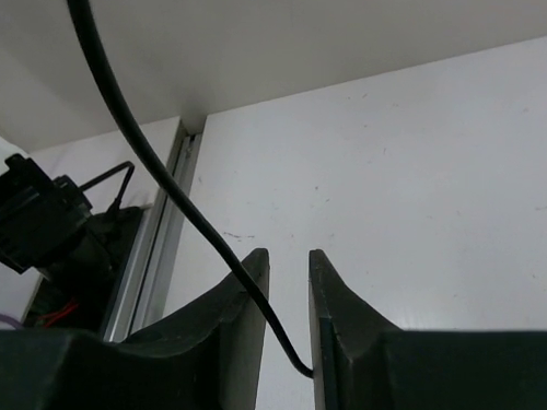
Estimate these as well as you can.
Depth of the point at 398,262 from the viewer, in mm? Leave out the unit.
382
Check which of the point at 372,320 and the point at 530,260 is farther from the camera.
point at 530,260
Compute the norm of the vector from the point at 129,172 to the point at 446,257. Answer in mm. Leave out the unit.
386
How far away from the viewer does the point at 446,257 sit, in mm? Leave out the unit.
370
I want to know how far the point at 129,172 is from the camera. Answer in mm. Leave out the unit.
548
Estimate how far from the lens the point at 520,353 is. Answer in mm. Leave out the unit.
32
What's the range from the camera to the point at 487,50, in mm? Leave out the unit.
574
